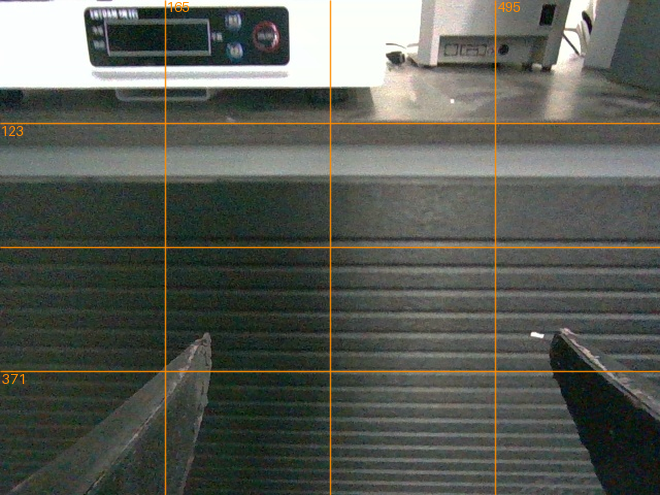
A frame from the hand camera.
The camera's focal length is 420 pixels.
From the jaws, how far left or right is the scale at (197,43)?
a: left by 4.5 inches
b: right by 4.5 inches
a
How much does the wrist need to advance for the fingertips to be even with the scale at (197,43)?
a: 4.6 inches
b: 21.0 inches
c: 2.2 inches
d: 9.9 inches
d
